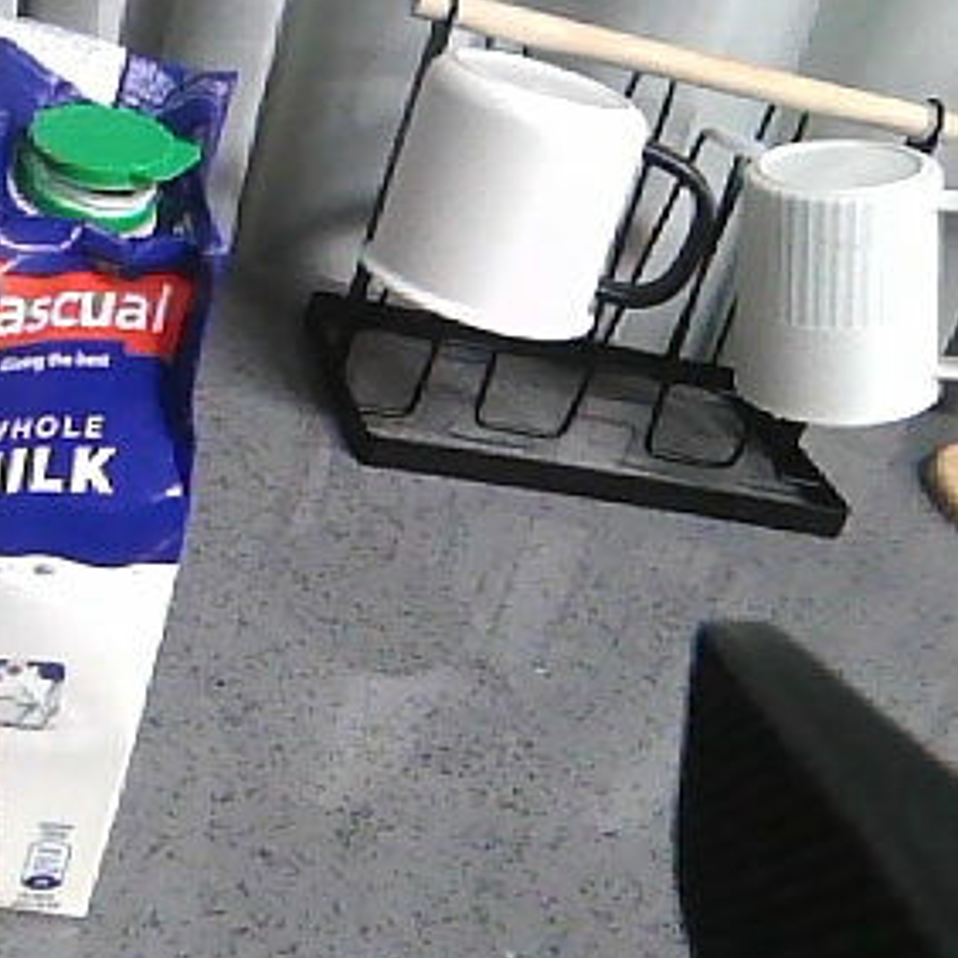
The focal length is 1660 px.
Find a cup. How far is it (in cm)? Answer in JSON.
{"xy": [840, 219], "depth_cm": 64.8}
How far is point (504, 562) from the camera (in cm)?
62.9
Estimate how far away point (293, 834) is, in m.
0.46
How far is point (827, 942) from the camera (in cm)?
9.0
